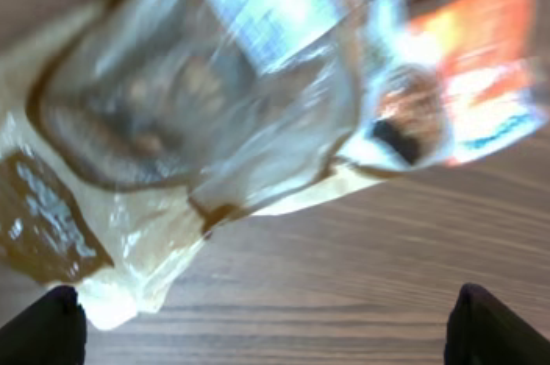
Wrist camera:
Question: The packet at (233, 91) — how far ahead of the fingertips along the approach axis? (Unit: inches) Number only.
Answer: 5.0

